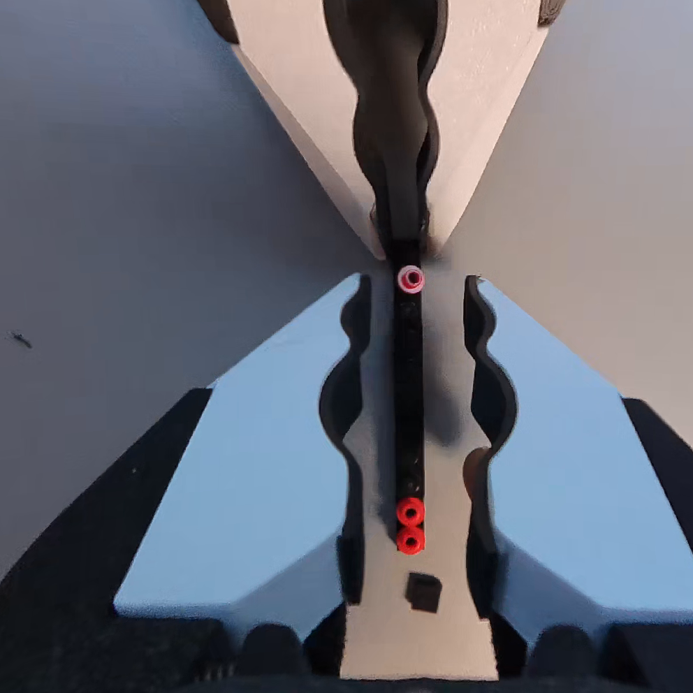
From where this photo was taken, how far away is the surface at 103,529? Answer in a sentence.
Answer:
The distance from the camera to the surface at 103,529 is 7.7 centimetres.
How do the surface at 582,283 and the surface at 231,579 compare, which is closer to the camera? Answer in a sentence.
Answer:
Checking the surface at 582,283 against the surface at 231,579, the one with less depth is the surface at 231,579.
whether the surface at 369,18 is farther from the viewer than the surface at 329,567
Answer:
Yes
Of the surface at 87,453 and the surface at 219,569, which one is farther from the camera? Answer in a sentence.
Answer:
Of the pair the surface at 219,569 and the surface at 87,453, the one farther out is the surface at 87,453.
